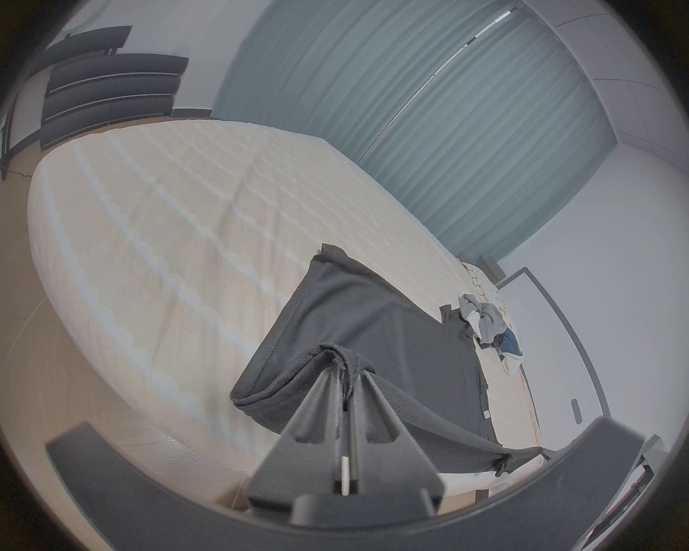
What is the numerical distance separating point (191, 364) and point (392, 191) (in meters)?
1.713

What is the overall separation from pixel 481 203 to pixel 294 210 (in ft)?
5.754

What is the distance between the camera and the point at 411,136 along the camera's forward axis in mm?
1218

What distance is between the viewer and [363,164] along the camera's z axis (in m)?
1.440

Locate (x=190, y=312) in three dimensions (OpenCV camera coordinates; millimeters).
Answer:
(-149, 36, 147)

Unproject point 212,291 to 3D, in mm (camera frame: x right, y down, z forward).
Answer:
(-140, 17, 174)

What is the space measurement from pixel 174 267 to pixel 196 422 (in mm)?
154

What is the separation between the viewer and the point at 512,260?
4.841 feet

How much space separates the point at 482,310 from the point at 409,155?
4.262 ft

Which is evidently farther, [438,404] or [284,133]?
[284,133]

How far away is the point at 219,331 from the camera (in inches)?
6.18

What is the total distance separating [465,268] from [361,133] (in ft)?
4.644

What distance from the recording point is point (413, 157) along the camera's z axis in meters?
1.312

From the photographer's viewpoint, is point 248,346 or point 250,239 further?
point 250,239

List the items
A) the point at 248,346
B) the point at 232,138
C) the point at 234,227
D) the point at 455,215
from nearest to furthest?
the point at 248,346 < the point at 234,227 < the point at 232,138 < the point at 455,215

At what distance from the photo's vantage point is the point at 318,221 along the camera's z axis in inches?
15.31

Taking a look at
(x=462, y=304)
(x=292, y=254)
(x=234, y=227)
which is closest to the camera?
(x=234, y=227)

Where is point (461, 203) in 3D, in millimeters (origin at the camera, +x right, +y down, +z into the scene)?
(1044, -642, 1425)

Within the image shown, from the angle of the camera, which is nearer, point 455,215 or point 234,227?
point 234,227

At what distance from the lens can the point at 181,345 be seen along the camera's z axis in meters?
0.127

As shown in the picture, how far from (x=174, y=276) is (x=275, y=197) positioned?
25.1 cm

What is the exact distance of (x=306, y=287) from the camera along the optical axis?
257 millimetres

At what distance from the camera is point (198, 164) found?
260 mm
